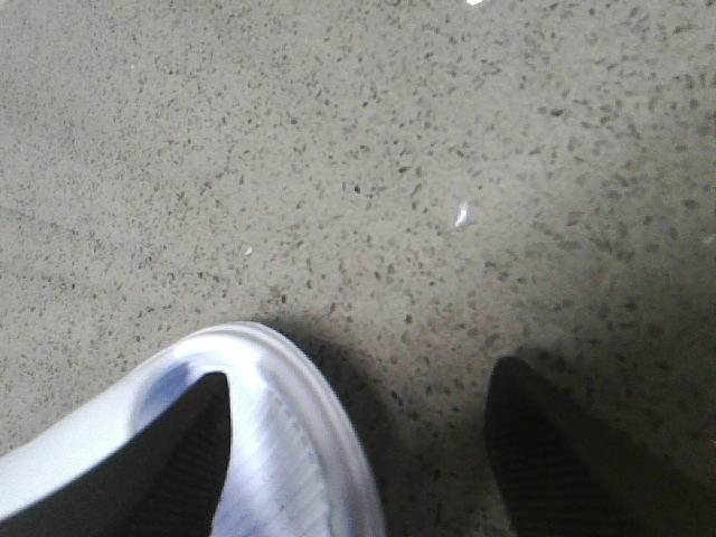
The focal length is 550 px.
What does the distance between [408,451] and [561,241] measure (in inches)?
2.53

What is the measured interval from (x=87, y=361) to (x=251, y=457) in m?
0.12

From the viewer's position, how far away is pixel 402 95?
0.566 ft

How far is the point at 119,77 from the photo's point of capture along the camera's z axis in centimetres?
27.9

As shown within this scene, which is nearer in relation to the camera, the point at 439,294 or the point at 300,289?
the point at 439,294

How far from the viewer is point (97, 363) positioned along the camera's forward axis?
8.71 inches

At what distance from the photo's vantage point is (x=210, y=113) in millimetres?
227

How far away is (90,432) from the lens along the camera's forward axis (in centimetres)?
14.6

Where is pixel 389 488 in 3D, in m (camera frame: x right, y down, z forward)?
(0.007, 0.058, 0.139)

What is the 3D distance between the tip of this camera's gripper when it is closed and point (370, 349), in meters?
0.04

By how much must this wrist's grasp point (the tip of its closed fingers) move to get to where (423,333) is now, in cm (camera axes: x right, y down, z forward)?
(1.6, -1.1, 2.8)

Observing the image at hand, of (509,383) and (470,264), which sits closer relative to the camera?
(509,383)

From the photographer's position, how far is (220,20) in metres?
0.24

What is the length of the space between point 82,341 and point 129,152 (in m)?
0.09

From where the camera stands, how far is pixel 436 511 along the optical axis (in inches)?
5.14

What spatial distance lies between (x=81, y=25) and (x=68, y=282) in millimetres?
167

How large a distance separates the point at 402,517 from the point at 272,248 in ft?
0.30

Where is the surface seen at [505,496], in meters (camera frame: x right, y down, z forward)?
(0.028, 0.047, 0.109)

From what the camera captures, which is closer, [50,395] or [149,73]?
[50,395]

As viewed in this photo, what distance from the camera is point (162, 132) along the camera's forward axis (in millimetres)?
243

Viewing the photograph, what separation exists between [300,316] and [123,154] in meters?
0.14

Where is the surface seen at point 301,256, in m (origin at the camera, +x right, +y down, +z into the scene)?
(-0.020, 0.000, 0.177)

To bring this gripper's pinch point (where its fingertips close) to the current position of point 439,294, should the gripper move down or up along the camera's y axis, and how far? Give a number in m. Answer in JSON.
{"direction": "up", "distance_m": 0.022}

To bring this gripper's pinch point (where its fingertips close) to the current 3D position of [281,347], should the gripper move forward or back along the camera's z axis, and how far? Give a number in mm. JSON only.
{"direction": "forward", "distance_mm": 24}

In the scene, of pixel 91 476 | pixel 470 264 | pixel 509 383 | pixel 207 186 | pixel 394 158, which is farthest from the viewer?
pixel 207 186

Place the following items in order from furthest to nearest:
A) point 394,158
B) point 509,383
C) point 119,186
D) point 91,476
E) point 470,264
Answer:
point 119,186
point 394,158
point 470,264
point 509,383
point 91,476

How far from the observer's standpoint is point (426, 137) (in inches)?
6.41
